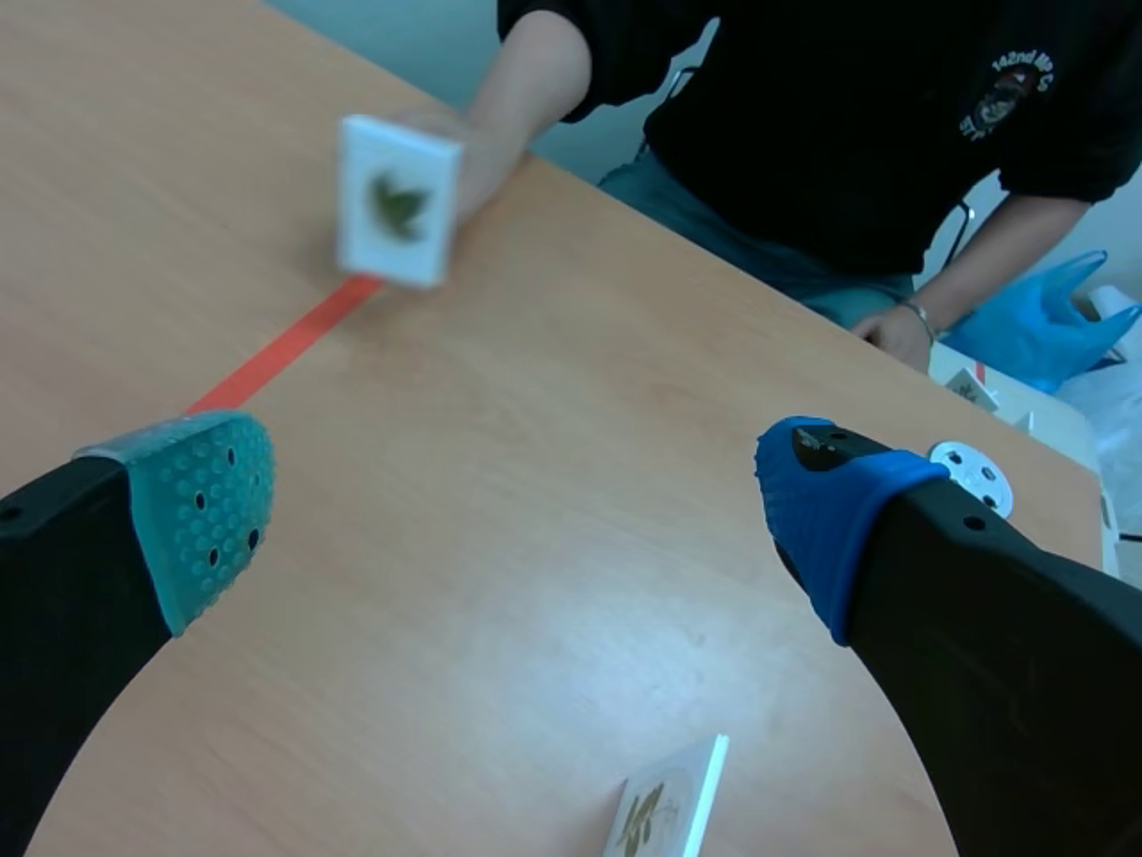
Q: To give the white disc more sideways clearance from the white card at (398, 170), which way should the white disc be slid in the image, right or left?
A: right
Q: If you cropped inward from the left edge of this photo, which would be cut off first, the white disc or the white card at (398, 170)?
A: the white card
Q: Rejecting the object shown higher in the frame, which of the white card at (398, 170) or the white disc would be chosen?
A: the white disc
